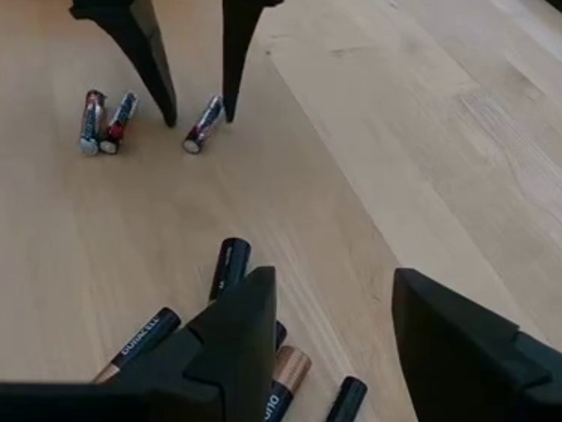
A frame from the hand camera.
- How far is the spot at pixel x=156, y=26 from where the picture was taken?
A) 47.1cm
B) 87.1cm
C) 25.5cm
D) 13.8cm
- C
- Is the spot at pixel x=407, y=234 or is the spot at pixel x=541, y=121 the farther one from the camera?
A) the spot at pixel x=407, y=234
B) the spot at pixel x=541, y=121
- B
- Tell me: the spot at pixel x=217, y=365 or the spot at pixel x=5, y=56, which is nearer the camera?
A) the spot at pixel x=217, y=365
B) the spot at pixel x=5, y=56
- A
- Taking depth into account, what's the distance between the spot at pixel x=5, y=56 and the spot at pixel x=489, y=180?
A) 53.6cm
B) 30.1cm
- B
- Judging from the image, how far is the spot at pixel x=380, y=129 from the spot at pixel x=156, y=26?
A) 7.2cm
B) 14.2cm
C) 20.0cm
D) 10.1cm
- B
- Does the spot at pixel x=489, y=180 sit beyond the 40cm mark from the camera?
A) No
B) Yes
- A
- what depth is the spot at pixel x=380, y=129 at
A) 15.9cm
B) 29.8cm
- B
